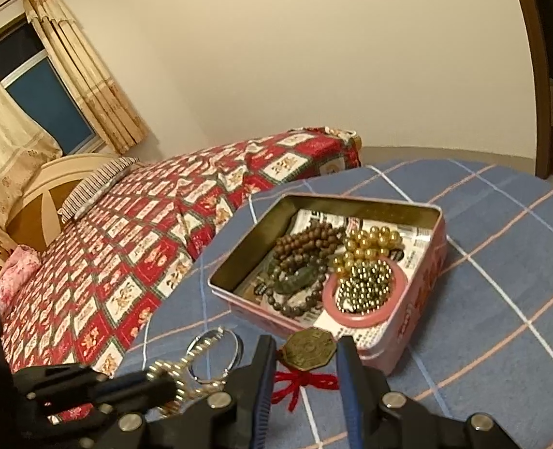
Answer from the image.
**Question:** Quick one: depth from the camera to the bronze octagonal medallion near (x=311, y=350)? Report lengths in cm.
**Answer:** 11.5

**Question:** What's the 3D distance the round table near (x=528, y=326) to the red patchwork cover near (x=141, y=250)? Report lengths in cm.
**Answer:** 61.3

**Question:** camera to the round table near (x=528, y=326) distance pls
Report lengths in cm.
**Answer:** 15.0

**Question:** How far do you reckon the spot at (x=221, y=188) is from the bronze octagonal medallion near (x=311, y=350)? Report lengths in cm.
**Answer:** 47.4

